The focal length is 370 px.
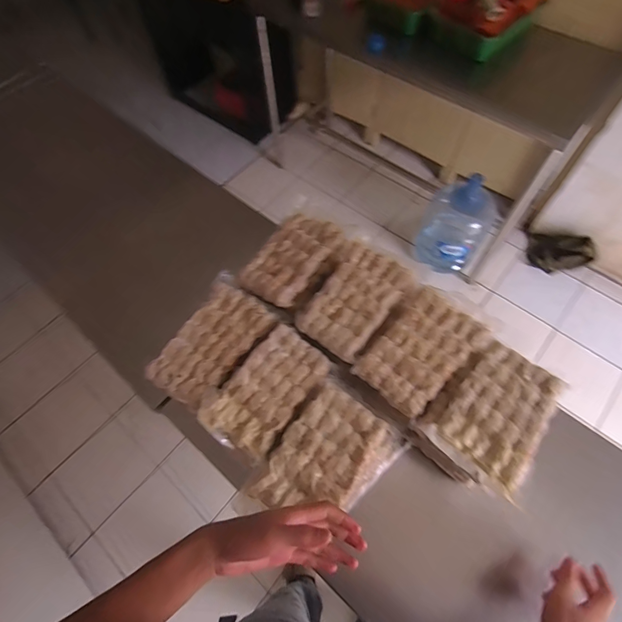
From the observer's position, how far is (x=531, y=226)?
69.83 inches

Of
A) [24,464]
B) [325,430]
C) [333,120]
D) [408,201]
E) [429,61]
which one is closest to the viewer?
[325,430]

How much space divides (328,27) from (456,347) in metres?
1.587

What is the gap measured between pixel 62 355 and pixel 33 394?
0.193 meters

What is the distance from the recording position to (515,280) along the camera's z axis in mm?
1739

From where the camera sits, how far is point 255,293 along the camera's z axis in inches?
27.03

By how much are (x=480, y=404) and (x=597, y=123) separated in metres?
1.351

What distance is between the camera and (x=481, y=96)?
1350 mm

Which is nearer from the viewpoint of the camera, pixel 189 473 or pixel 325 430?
pixel 325 430

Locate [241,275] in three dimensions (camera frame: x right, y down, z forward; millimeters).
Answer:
(-128, -65, 688)

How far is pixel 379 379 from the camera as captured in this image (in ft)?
1.950

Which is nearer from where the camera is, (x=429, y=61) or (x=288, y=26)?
(x=429, y=61)

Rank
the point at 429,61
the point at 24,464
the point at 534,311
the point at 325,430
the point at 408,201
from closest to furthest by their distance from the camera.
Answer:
1. the point at 325,430
2. the point at 429,61
3. the point at 24,464
4. the point at 534,311
5. the point at 408,201

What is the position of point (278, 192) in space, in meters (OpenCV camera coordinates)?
(-0.191, -0.706, 2.197)

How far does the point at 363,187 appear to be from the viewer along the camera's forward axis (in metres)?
2.128

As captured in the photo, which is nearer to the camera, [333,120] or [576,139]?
[576,139]

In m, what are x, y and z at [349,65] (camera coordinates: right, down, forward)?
(0.207, -1.337, 2.010)

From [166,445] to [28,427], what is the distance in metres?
0.597

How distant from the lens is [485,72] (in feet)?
4.147

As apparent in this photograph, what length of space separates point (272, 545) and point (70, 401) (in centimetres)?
155.5

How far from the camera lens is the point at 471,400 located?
0.573 metres

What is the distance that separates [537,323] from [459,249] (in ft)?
1.551

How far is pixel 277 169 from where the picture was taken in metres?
2.181
